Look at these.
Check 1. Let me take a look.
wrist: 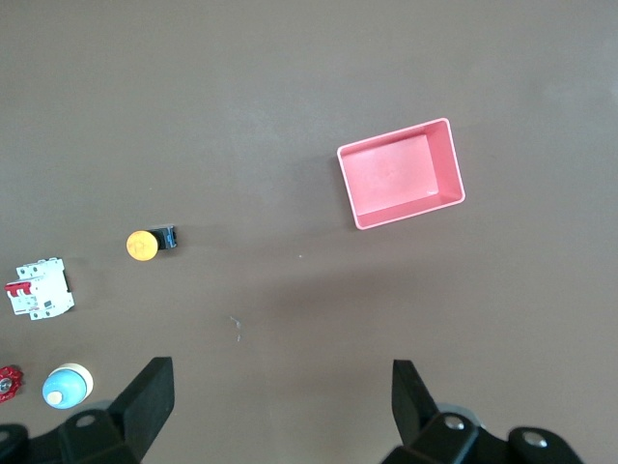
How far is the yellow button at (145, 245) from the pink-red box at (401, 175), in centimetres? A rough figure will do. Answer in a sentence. My estimate is 36 cm.
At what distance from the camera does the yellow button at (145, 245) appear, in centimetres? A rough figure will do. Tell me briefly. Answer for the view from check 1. Estimated at 47 cm.
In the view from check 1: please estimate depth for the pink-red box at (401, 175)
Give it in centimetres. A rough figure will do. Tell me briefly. Depth: 54 cm.
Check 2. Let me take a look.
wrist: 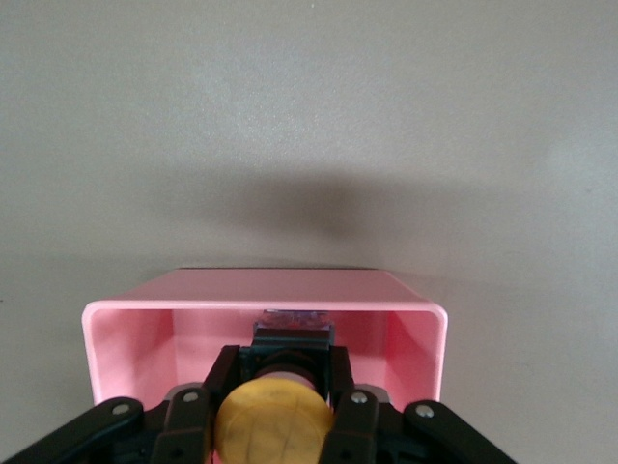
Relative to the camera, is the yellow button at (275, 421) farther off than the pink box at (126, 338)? no
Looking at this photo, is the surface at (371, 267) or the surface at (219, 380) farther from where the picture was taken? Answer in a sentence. The surface at (371, 267) is more distant.
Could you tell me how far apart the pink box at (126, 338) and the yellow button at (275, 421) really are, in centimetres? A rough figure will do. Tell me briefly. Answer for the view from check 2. Best guess: 9 cm.
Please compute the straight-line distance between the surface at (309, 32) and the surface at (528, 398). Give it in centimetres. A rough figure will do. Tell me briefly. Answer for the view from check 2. About 25 cm, straight-line.
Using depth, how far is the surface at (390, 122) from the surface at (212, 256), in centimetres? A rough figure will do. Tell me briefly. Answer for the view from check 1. Best guess: 32 cm.
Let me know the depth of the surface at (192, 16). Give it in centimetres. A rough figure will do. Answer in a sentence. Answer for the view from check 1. The depth is 51 cm.
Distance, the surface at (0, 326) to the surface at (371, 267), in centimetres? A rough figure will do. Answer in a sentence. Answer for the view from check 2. They're about 22 cm apart.
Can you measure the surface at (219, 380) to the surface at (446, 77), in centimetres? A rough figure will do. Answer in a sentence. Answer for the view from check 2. I'd say 18 cm.
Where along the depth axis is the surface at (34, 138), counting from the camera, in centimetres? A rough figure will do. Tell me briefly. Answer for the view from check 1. 53 cm.
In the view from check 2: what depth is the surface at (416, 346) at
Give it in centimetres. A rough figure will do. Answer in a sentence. I'd say 17 cm.
